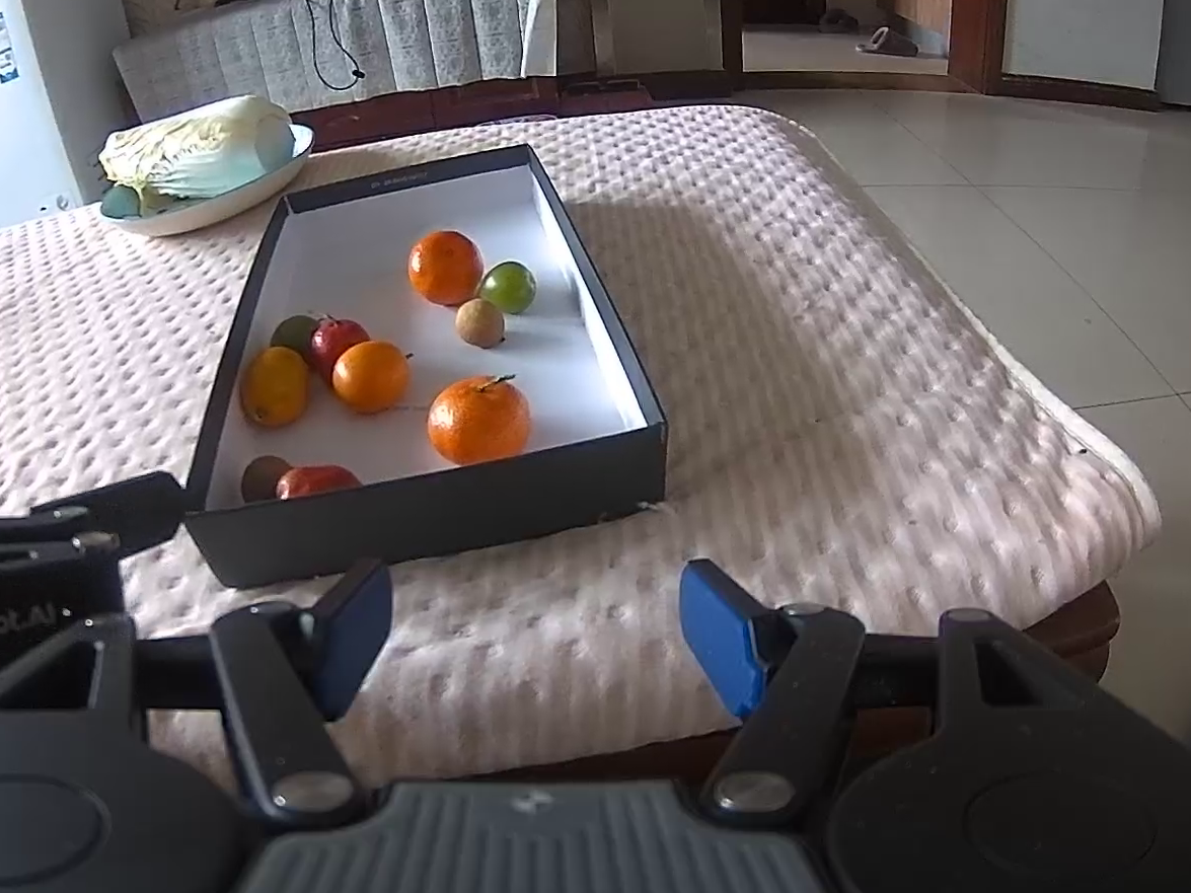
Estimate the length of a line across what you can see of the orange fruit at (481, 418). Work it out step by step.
Real span ≈ 4.0 cm
Endpoints: (427, 428), (529, 411)
Span in the image = √((529 - 427)² + (428 - 411)²) = 103 px
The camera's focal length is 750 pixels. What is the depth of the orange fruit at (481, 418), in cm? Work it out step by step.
Depth = focal length × real span / span in the image = 750 × 4.0 / 103 = 29.1 cm
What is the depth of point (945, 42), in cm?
250.4
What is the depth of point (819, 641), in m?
0.083
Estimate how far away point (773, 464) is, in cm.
27.9
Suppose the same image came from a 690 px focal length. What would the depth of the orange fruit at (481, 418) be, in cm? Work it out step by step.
Depth = focal length × real span / span in the image = 690 × 4.0 / 103 = 26.8 cm
